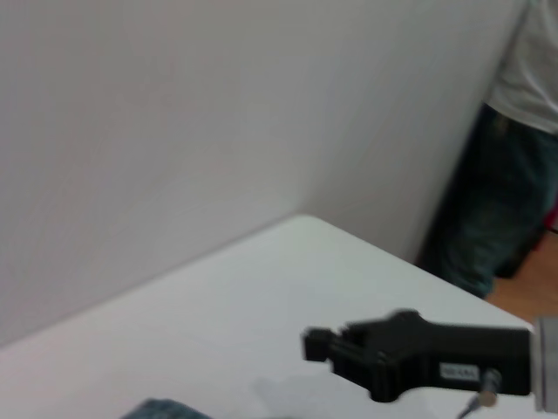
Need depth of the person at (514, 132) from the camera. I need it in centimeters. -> Around 115.1cm.
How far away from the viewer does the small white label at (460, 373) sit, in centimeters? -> Around 30.8cm.
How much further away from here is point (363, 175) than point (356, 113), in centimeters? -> Around 12.1cm.
